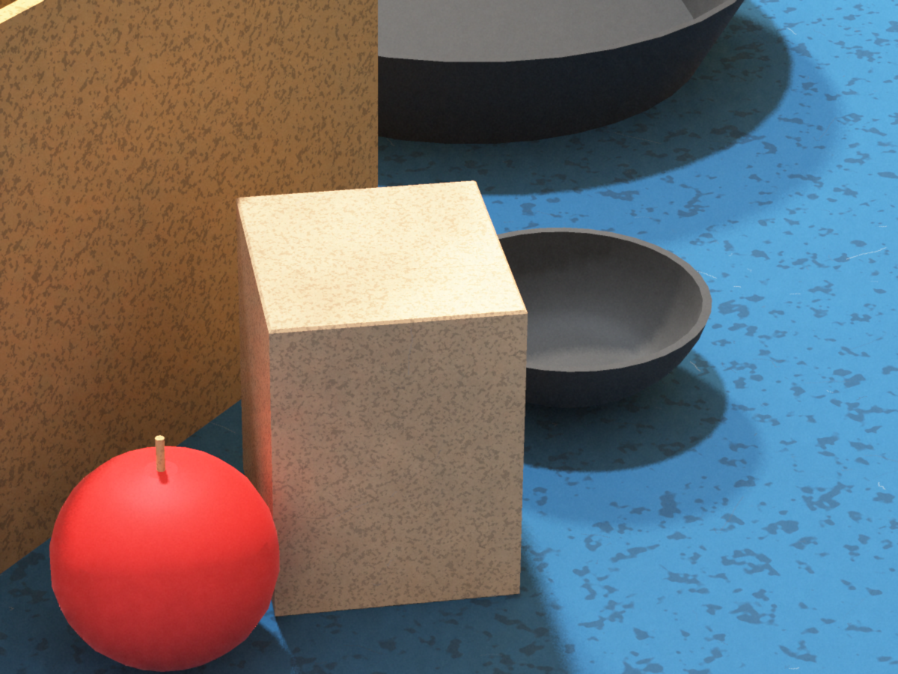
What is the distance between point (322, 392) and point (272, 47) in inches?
5.58

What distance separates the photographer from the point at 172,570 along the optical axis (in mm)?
817

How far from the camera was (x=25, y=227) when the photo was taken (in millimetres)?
853

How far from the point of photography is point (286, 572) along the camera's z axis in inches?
34.12

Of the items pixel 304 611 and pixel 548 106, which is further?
pixel 548 106

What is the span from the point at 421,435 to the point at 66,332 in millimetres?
112

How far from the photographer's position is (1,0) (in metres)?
1.064

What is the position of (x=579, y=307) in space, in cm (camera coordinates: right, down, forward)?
(4.3, -1.0, 101.5)

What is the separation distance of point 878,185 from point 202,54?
311 millimetres

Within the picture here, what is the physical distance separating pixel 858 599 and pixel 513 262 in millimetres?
191

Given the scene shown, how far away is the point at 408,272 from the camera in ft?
2.803

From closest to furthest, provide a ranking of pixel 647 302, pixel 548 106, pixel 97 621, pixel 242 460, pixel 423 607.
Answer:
pixel 97 621, pixel 423 607, pixel 242 460, pixel 647 302, pixel 548 106

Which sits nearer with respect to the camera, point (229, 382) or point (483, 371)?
point (483, 371)

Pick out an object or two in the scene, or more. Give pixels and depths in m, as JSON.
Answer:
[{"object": "bowl", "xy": [602, 313], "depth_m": 1.013}]

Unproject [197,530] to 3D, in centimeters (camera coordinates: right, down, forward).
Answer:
(-6.8, 5.2, 82.0)

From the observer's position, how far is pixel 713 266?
1056mm

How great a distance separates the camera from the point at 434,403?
2.777ft

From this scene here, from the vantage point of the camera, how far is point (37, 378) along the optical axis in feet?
2.884
